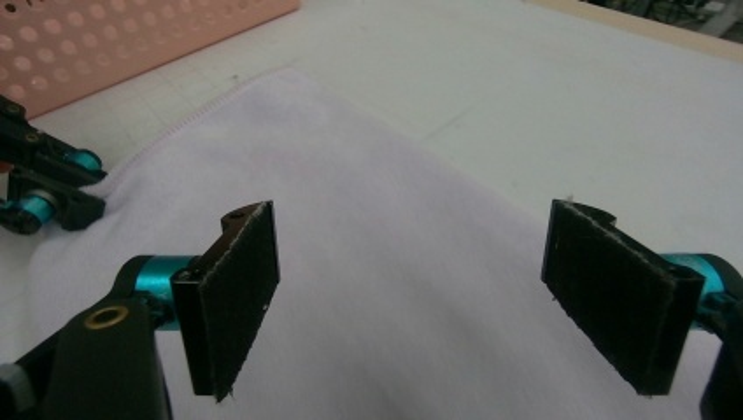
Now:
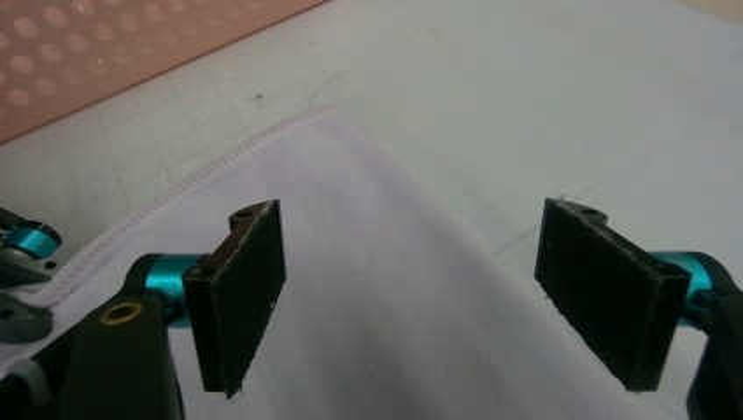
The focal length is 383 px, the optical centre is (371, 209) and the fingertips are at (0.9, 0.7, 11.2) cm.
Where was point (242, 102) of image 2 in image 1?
[222, 81]
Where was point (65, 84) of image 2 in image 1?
[77, 74]
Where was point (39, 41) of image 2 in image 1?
[61, 37]
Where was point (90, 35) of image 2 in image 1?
[100, 35]
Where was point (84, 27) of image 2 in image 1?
[96, 28]
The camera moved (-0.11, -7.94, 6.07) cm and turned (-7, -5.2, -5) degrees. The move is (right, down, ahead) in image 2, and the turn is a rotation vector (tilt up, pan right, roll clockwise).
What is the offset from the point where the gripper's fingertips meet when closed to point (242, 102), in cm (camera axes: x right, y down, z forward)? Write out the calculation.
In image 1: (222, 81)
Lens distortion: small
Without the rotation = (222, 81) rotated by (7, 5.2, 5) degrees = (268, 20)
Shift in y = 20 - 102 = -82 px
Pixels from centre = 20 - 209 = -189 px
Depth = (focal length * move down - pixels from centre * move ahead) / shift = (383 * (-7.94) - (-189) * 6.07) / (-82) = (-3041.02 - (-1147.23)) / (-82) = -1893.79 / (-82) = 23.1 cm
Right of the camera = (x - centre x) * depth / focal length = (242 - 371) * 23.1 / 383 = -7.8 cm
Down from the camera = (y - centre y) * depth / focal length = (102 - 209) * 23.1 / 383 = -6.5 cm
Offset = (right, down, depth) - fingertips = (-7.8, -6.5, 23.1) - (0.9, 0.7, 11.2) = (-8.7, -7.2, 11.9) cm
Between the fingers? no
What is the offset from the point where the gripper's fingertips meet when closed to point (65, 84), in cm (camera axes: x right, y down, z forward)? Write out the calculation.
In image 1: (77, 74)
Lens distortion: small
Without the rotation = (77, 74) rotated by (7, 5.2, 5) degrees = (129, 5)
Shift in y = 5 - 84 = -79 px
Pixels from centre = 5 - 209 = -204 px
Depth = (focal length * move down - pixels from centre * move ahead) / shift = (383 * (-7.94) - (-204) * 6.07) / (-79) = (-3041.02 - (-1238.28)) / (-79) = -1802.74 / (-79) = 22.8 cm
Right of the camera ~ -18.4 cm
Down from the camera ~ -7.5 cm
Offset = (right, down, depth) - fingertips = (-18.4, -7.5, 22.8) - (0.9, 0.7, 11.2) = (-19.3, -8.2, 11.6) cm
Between the fingers? no
